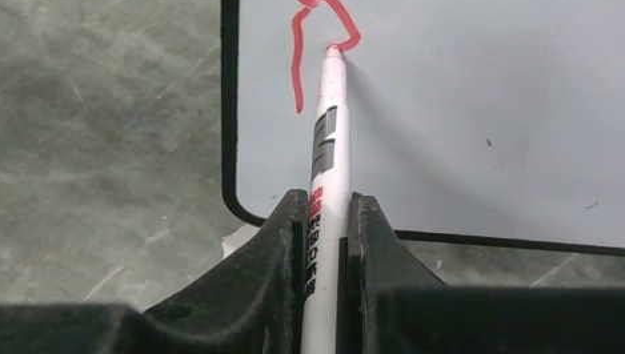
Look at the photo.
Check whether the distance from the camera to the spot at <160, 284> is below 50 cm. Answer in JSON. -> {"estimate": true}
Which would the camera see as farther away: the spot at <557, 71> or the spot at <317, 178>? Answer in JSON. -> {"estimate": "spot at <557, 71>"}
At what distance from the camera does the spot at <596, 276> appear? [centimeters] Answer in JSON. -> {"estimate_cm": 28.6}
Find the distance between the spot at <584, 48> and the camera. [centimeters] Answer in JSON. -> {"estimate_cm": 18.7}
